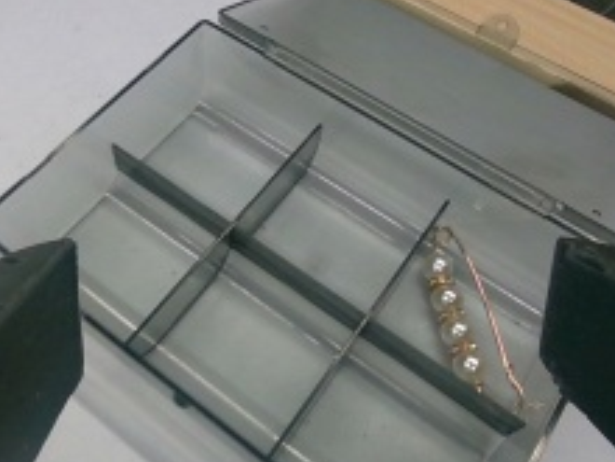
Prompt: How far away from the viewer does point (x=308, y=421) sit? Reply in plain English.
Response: Looks like 8.4 inches.

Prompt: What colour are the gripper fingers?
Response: Black or very dark

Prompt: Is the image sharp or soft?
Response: Slightly soft and low-resolution

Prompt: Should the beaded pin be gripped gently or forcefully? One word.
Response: Gently

